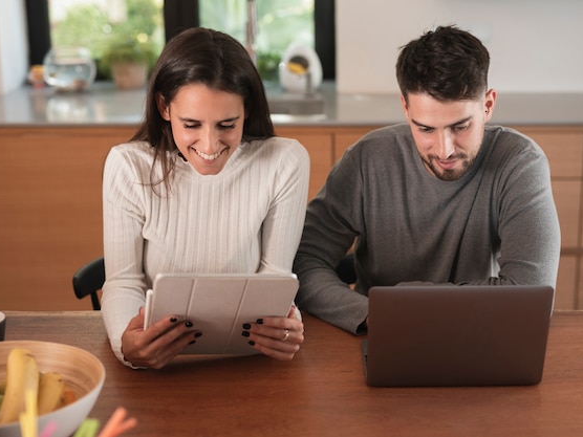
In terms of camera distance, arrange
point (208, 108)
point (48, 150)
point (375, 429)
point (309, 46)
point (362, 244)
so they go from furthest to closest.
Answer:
point (309, 46)
point (48, 150)
point (362, 244)
point (208, 108)
point (375, 429)

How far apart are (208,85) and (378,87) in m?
1.99

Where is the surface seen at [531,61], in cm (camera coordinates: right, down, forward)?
(91, -60, 356)

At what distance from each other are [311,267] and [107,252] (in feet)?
1.37

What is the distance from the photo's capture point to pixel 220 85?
1.73 metres

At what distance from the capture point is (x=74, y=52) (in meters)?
3.65

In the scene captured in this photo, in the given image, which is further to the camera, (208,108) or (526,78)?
(526,78)

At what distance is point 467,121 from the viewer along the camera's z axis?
1.79 metres

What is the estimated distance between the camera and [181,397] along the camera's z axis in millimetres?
1479

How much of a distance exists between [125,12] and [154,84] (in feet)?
6.94

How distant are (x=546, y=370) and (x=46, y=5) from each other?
2.89 meters

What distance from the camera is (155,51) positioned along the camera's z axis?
150 inches

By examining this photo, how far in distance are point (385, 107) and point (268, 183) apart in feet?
5.01

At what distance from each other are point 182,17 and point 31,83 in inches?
25.6

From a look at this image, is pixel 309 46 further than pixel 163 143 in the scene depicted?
Yes

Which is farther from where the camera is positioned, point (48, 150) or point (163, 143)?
point (48, 150)

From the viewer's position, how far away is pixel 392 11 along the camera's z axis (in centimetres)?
354

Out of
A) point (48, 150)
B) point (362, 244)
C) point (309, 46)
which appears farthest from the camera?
point (309, 46)

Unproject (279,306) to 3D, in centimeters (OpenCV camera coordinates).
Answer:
(-2, 14, 152)

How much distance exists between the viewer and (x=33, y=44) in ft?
12.7

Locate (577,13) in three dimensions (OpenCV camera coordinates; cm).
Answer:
(106, -77, 350)

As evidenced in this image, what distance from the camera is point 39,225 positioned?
3.18m

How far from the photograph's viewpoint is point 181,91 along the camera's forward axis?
1.73m
